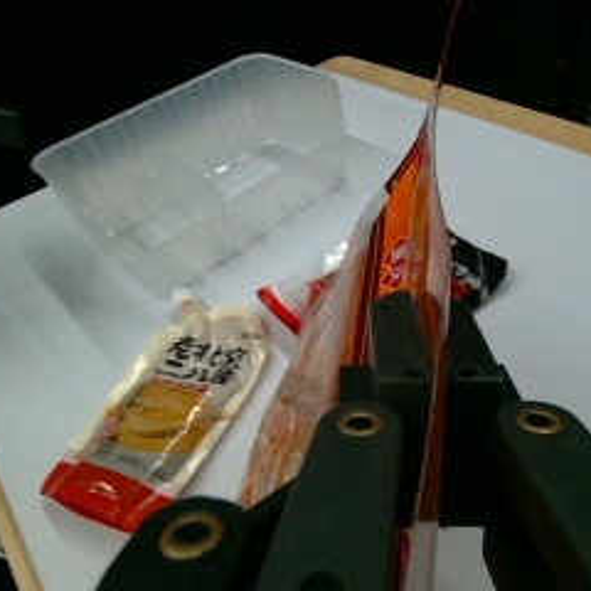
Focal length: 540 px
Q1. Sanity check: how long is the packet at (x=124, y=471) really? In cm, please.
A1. I'd put the packet at (x=124, y=471) at 15.7 centimeters.

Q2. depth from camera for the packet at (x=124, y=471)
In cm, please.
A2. Looks like 29.1 centimeters.

